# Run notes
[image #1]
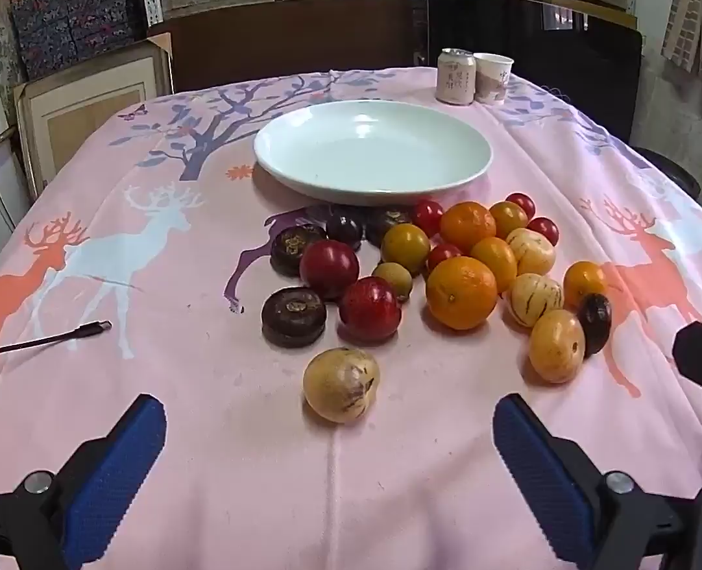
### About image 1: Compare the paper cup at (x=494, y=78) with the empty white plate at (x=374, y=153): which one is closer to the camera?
empty white plate

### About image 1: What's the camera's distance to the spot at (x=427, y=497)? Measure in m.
0.176

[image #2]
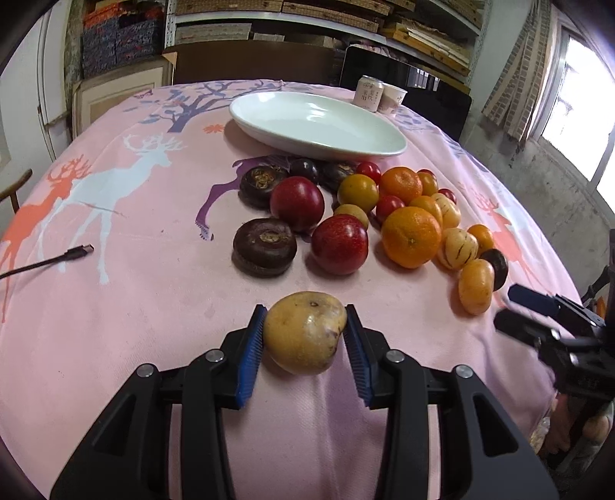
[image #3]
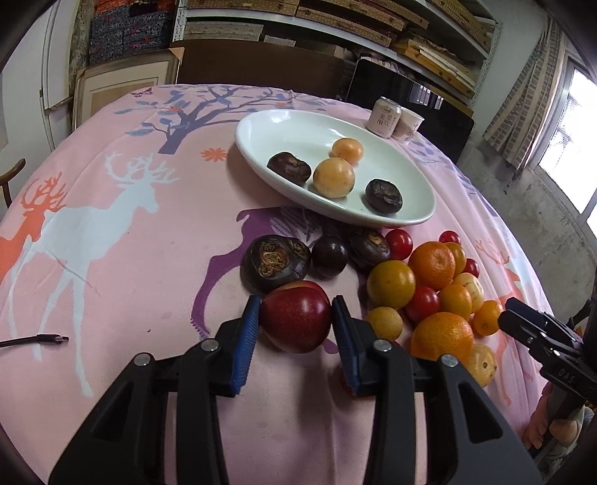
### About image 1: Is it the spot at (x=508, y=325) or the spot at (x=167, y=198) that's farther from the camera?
spot at (x=167, y=198)

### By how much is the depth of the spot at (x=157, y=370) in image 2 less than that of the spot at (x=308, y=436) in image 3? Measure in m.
0.030

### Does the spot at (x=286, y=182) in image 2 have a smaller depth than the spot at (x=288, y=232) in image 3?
Yes.

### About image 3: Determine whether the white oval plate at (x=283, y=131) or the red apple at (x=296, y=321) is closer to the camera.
red apple

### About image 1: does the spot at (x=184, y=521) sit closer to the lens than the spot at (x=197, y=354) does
Yes.

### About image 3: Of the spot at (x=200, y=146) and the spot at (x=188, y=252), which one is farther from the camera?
spot at (x=200, y=146)

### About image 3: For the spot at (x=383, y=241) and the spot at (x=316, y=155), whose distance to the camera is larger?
spot at (x=316, y=155)

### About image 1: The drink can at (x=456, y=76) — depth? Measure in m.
0.570

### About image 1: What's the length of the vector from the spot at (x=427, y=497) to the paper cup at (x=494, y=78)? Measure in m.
0.639

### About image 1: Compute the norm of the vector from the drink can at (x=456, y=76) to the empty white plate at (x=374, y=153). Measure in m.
0.270

